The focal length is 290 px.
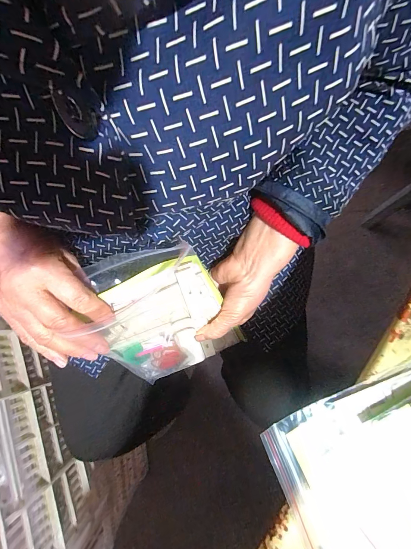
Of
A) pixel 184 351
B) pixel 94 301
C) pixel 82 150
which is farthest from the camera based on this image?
pixel 184 351

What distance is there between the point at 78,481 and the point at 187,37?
59.5 cm

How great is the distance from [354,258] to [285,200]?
2.606 ft

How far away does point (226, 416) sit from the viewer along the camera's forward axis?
0.860m

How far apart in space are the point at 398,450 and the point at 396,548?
2.24 inches

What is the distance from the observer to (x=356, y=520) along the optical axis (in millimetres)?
187

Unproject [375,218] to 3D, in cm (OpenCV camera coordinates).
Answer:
(52.9, -17.4, 90.4)

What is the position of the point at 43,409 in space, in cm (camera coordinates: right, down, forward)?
(-25.4, 21.1, 45.8)

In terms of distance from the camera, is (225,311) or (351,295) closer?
(225,311)

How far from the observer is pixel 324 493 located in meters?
0.193

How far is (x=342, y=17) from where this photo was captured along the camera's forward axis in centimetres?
11.3

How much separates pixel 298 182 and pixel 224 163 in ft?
0.515

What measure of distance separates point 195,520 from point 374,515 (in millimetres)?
790

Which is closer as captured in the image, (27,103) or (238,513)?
(27,103)

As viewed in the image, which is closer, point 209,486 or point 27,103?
point 27,103

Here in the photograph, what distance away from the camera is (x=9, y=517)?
333 mm

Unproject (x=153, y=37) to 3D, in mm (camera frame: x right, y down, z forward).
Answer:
(-22, -101, 125)

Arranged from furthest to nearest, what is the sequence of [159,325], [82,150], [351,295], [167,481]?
[351,295]
[167,481]
[159,325]
[82,150]

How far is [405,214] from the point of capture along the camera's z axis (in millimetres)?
819

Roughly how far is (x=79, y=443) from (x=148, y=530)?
600 mm

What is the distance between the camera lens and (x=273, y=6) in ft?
0.355

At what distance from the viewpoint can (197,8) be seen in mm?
119

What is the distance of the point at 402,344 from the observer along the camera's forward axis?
0.213 m
